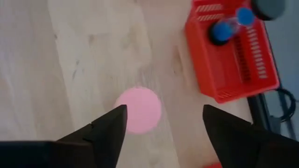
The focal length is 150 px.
<question>Where does the red bin at pixel <229, 65> sit, left or right, with respect to the gripper?</question>
<answer>right</answer>
<question>In the approach direction, what's the distance between the fingertips and the red bin at pixel <229, 65> in mm? Number only.</question>
<answer>171</answer>
